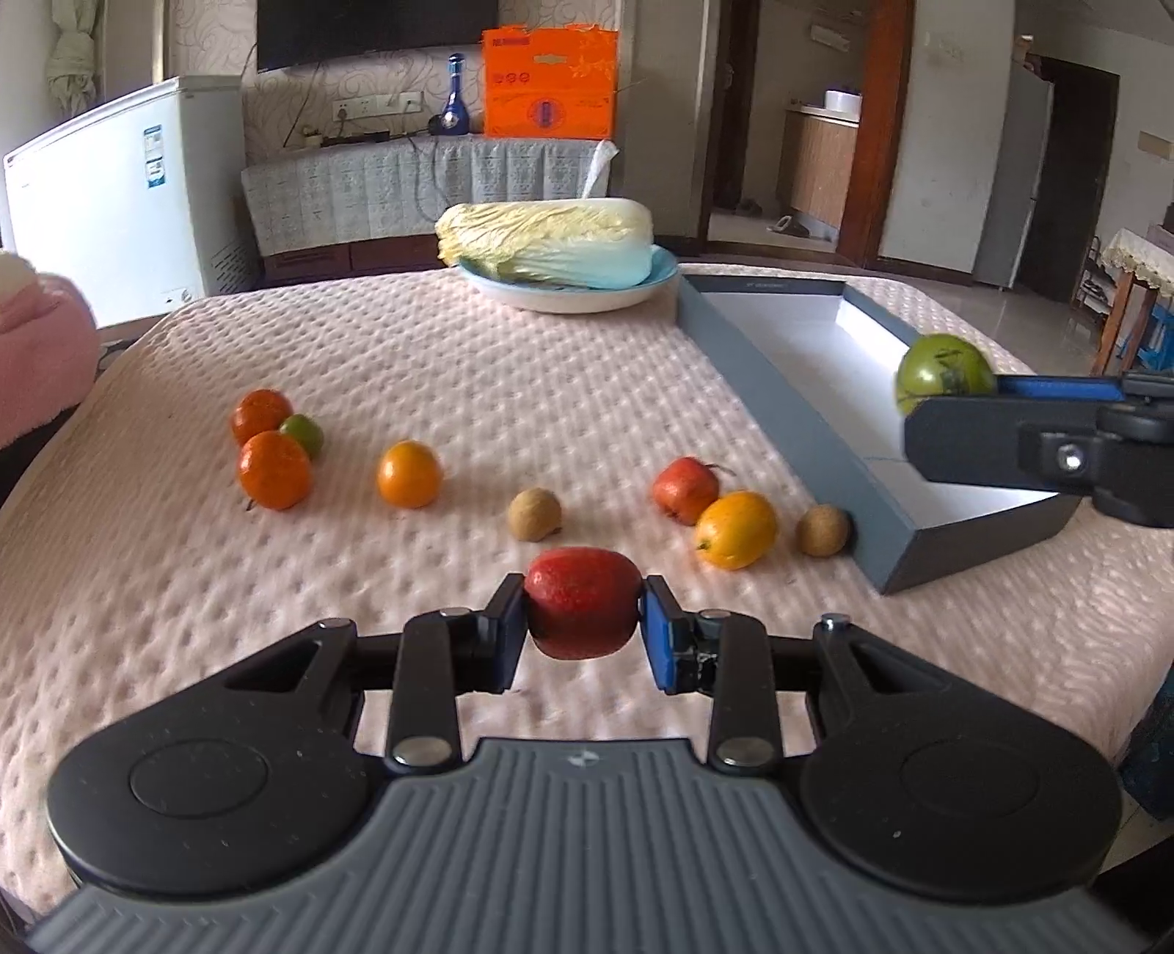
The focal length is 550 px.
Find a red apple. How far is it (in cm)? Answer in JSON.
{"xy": [684, 490], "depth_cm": 24.4}
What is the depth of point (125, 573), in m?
0.20
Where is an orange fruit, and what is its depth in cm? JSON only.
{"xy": [409, 474], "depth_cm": 24.7}
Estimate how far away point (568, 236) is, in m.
0.45
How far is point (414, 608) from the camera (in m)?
0.21
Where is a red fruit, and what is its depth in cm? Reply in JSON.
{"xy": [582, 600], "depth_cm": 13.9}
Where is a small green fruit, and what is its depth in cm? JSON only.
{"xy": [303, 435], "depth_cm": 27.1}
